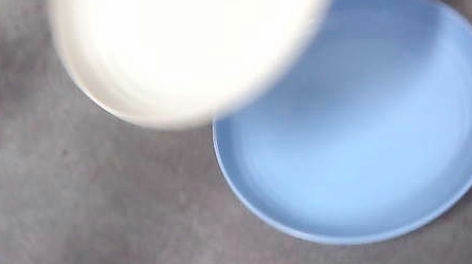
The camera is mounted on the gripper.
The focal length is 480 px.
Give your best guess for how wide the blue plate is. [metres] Return JSON.

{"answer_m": 0.194}

Depth estimate for the blue plate, please. [metres] Return JSON.

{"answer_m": 0.347}

